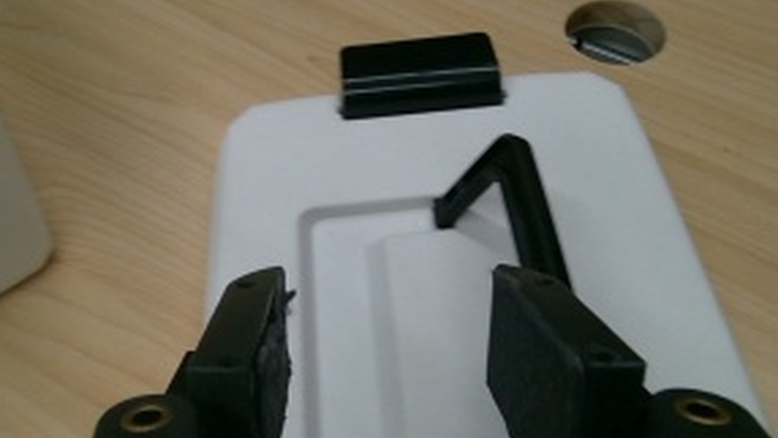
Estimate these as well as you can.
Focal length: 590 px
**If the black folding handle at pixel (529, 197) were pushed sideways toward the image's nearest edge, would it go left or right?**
Right

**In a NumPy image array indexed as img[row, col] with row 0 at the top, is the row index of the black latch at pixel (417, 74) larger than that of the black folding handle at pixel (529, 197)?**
No

